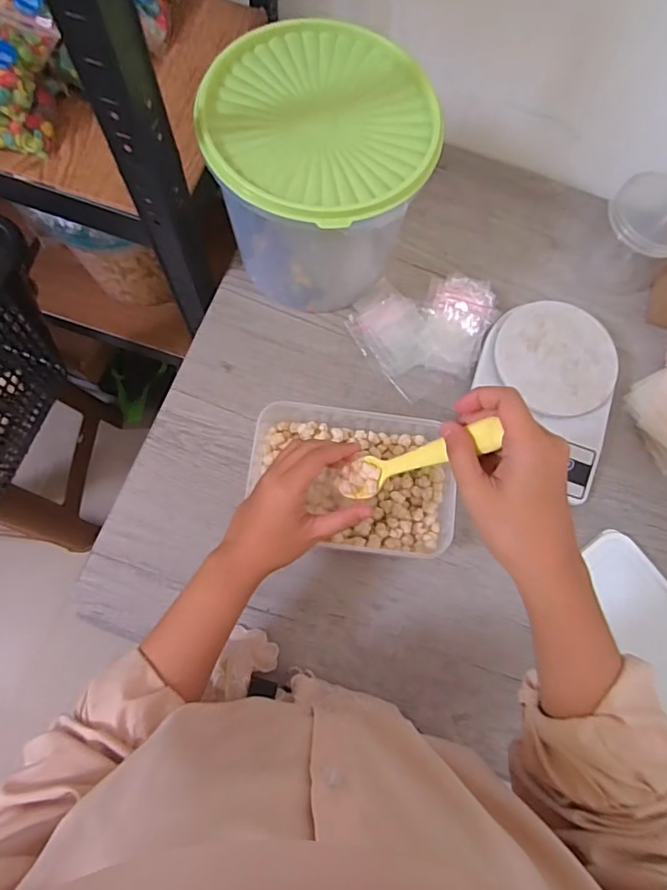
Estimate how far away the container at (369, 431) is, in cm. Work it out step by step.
Opposite edges: (248, 466), (456, 493)
Real span ≈ 20.0 cm
Span in the image = √((456 - 248)² + (493 - 466)²) = 210 px
Focal length ≈ 520 px
Depth = focal length × real span / span in the image = 520 × 20.0 / 210 = 49.5 cm
